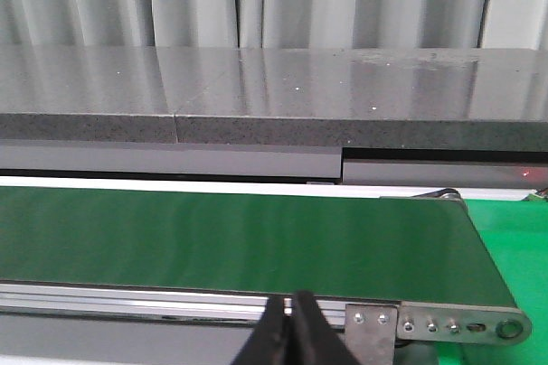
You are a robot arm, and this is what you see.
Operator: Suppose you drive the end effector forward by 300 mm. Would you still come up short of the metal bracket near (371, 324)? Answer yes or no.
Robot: no
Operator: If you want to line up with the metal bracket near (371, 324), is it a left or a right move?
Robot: right
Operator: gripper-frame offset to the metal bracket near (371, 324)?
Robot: right: 53 mm, down: 104 mm and forward: 146 mm
